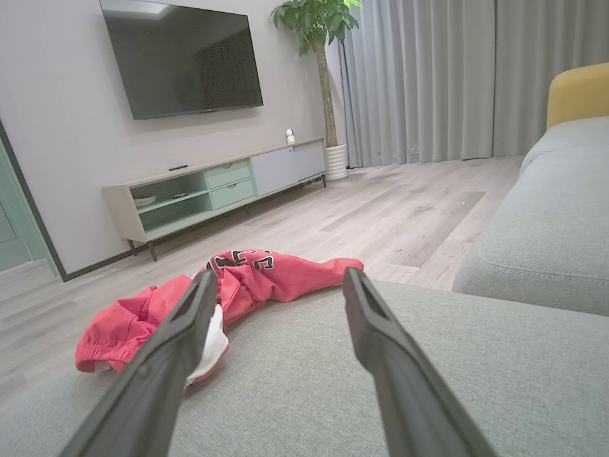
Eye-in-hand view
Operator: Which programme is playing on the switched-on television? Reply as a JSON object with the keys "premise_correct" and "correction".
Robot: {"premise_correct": false, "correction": "The television's screen is dark, with no programme showing."}
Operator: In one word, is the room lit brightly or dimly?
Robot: Brightly
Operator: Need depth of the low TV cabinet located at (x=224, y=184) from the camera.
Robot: I'd say 2.31 m.
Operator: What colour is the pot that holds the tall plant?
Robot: The plant's pot is white.
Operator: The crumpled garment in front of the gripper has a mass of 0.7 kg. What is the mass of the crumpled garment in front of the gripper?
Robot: The crumpled garment has a mass of 0.7 kg.
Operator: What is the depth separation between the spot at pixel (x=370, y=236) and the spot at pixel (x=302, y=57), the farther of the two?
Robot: Roughly 1.70 m farther from the camera.
